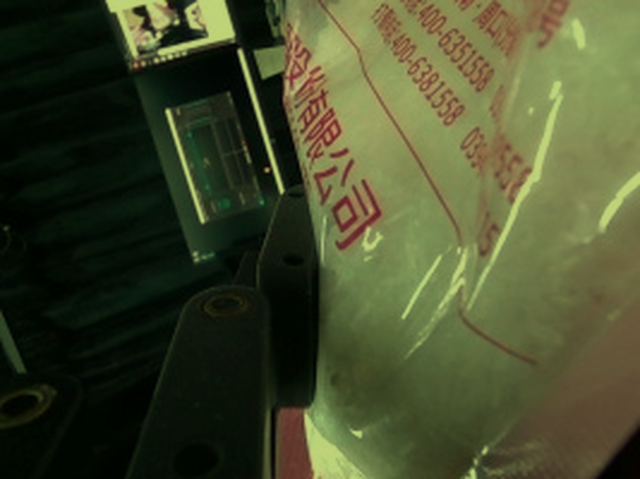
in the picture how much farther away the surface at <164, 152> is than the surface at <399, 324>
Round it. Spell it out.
One hundred eighty centimetres

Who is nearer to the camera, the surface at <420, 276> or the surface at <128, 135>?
The surface at <420, 276>

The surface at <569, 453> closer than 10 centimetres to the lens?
Yes

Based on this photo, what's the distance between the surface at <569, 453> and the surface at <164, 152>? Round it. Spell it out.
One hundred ninety-four centimetres

